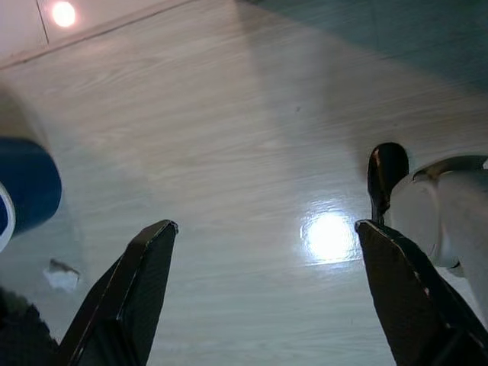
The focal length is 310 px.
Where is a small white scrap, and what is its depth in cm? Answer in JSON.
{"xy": [59, 274], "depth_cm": 76.4}
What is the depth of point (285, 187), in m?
0.632
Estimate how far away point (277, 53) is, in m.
0.601
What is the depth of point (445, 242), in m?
0.243
